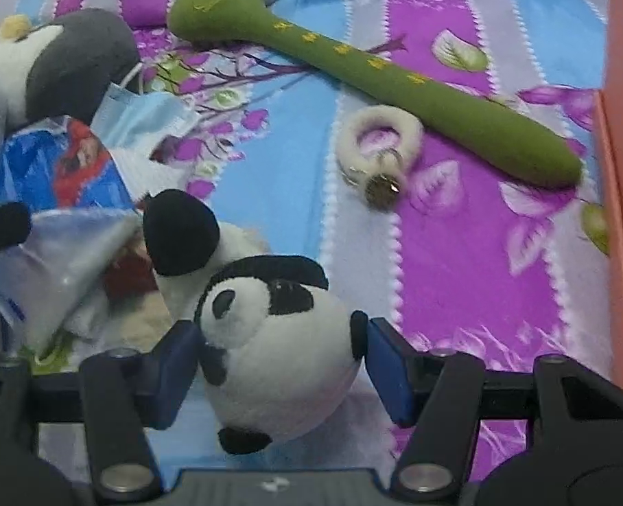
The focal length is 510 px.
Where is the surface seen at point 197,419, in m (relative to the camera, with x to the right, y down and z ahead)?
(-0.049, 0.074, 0.212)

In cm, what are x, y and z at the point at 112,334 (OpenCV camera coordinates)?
(-10.4, 4.4, 25.3)

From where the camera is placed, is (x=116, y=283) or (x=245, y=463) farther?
(x=116, y=283)

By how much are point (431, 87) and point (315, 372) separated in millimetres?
235

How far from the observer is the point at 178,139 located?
35.3cm

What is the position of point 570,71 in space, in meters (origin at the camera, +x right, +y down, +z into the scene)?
(0.196, -0.130, 0.328)

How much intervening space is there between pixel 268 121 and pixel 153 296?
0.168 m

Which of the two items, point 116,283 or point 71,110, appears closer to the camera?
point 116,283

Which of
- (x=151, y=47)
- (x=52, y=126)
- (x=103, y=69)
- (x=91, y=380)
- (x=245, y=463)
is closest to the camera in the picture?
(x=91, y=380)

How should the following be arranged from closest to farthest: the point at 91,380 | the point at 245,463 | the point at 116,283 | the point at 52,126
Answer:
the point at 91,380
the point at 245,463
the point at 116,283
the point at 52,126

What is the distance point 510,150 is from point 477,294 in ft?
0.304

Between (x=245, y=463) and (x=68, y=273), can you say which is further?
(x=68, y=273)

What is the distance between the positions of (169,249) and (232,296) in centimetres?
3.4

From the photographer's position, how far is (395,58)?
1.199 ft

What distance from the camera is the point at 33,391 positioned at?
7.9cm

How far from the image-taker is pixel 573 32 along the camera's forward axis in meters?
0.357

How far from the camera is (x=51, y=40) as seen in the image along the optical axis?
34.0 centimetres

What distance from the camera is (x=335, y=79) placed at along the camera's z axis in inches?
14.82

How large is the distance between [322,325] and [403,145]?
7.21 inches

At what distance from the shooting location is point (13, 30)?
13.66 inches

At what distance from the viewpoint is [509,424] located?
0.173m

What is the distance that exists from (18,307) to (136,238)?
2.92 inches

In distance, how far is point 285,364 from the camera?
132 millimetres
